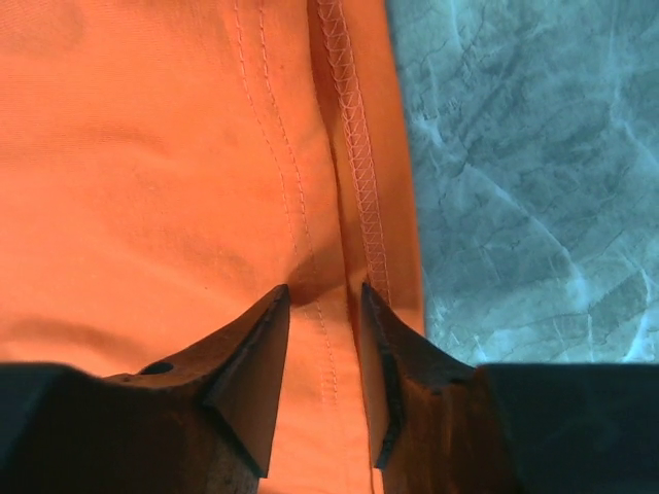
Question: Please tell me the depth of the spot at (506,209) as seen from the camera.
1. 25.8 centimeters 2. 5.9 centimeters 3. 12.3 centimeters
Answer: 3

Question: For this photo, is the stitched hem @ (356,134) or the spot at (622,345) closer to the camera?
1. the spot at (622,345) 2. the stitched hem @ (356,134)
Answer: 2

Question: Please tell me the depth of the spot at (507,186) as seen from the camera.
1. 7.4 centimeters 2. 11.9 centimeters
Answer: 2

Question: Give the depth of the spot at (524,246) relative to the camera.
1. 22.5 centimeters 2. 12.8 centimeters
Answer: 2

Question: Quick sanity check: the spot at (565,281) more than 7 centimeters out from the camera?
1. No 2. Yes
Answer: 2

